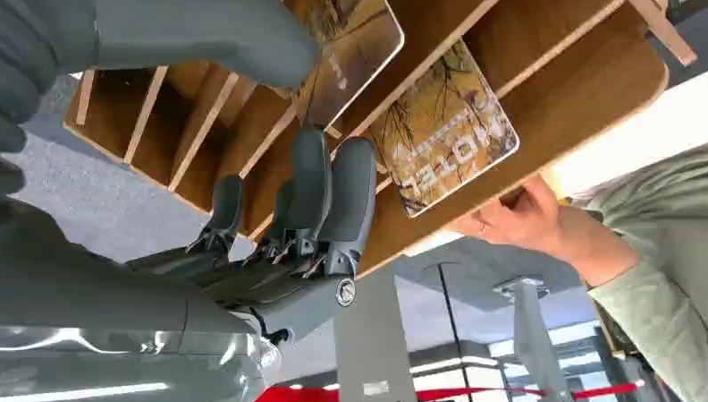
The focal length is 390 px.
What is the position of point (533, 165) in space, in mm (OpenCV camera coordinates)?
(83, -17, 180)

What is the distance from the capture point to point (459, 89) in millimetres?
172

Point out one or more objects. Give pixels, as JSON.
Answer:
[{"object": "card", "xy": [349, 52]}]

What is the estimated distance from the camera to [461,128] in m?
0.172

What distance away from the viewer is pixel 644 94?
0.151 metres

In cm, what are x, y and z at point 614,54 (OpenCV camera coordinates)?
(11.2, -6.3, 16.6)

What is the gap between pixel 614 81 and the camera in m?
0.163

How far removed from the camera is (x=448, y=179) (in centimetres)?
17.7

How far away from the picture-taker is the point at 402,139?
193 mm

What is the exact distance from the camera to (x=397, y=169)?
0.642ft

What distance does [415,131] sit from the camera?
0.617 ft
